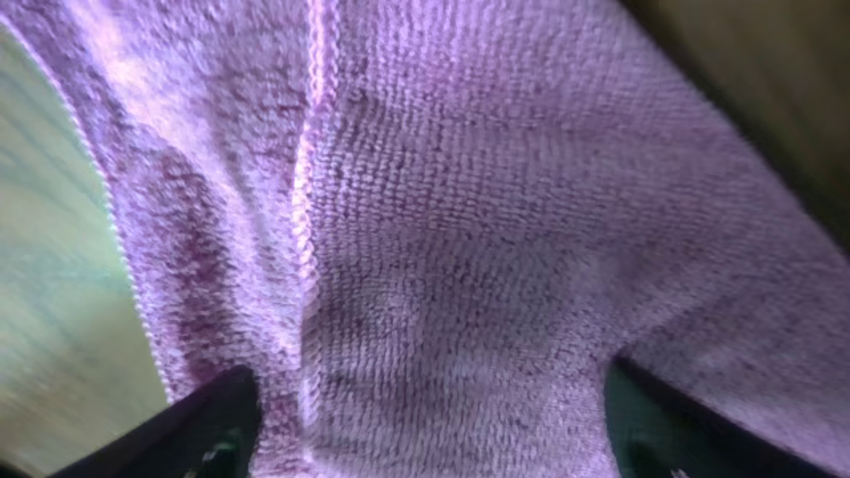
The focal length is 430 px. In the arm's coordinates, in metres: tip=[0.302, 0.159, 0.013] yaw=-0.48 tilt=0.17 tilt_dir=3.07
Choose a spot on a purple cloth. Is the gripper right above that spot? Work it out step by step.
Purple cloth: at (444, 203)
Where the gripper would land: (421, 390)
Offset right in the picture ≈ 0.004 m
Offset up in the picture ≈ 0.043 m
Picture right, in the arm's axes = (cos(yaw), sin(yaw)) = (cos(-0.48), sin(-0.48)) = (0.887, -0.462)
Picture up, in the arm's axes = (-sin(yaw), cos(yaw)) = (0.462, 0.887)
Move = offset right × picture right + offset up × picture up = 0.004 × (0.887, -0.462) + 0.043 × (0.462, 0.887) = (0.023, 0.036) m
Goal = tip + move = (0.302, 0.159) + (0.023, 0.036) = (0.325, 0.195) m
Distance to move = √(0.023² + 0.036²) = 0.043 m
Lined up (within 0.02 m)? 0.043 ≥ 0.02, so no
